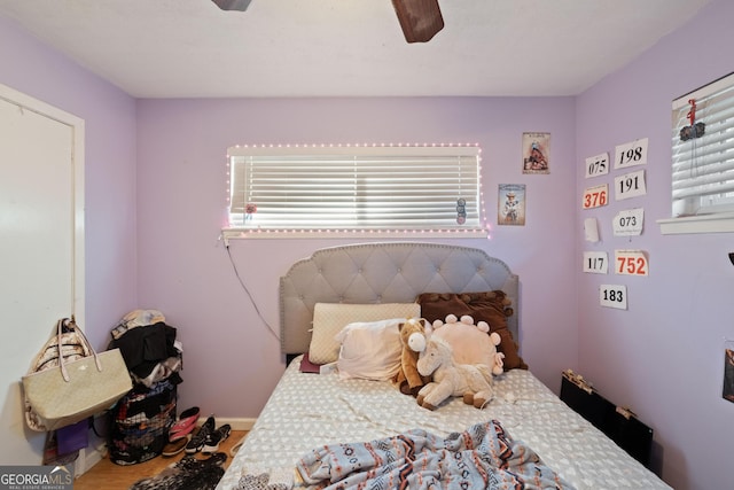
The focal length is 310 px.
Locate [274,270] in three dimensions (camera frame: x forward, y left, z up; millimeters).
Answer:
(2266, 679, -186)

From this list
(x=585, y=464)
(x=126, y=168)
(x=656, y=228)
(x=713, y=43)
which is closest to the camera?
(x=585, y=464)

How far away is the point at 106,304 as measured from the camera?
2.03 meters

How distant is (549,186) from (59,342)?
3.21m

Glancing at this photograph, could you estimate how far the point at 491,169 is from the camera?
2252mm

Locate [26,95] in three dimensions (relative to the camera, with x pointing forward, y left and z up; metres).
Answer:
(1.56, 1.72, 0.76)

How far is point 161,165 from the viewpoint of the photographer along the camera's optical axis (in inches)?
89.8

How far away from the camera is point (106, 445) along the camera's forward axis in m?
2.01

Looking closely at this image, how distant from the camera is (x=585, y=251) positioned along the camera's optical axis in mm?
2131

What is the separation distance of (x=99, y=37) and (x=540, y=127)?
2.74 meters

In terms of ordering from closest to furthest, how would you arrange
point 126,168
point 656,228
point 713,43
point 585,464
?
1. point 585,464
2. point 713,43
3. point 656,228
4. point 126,168

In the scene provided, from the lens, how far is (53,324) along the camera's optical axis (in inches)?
66.9

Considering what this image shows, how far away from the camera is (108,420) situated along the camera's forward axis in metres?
2.02

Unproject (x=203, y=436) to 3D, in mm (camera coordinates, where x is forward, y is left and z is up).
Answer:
(2064, 1096, -1284)

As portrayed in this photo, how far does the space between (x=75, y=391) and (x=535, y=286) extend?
2.89 metres

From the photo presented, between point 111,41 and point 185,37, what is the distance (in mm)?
422

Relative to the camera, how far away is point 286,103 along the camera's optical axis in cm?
226

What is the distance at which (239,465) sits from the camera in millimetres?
1117

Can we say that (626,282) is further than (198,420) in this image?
No

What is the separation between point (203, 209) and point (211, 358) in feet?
3.62

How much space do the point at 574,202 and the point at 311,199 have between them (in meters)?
1.92

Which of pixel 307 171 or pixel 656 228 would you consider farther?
pixel 307 171

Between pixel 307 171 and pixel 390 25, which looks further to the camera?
pixel 307 171
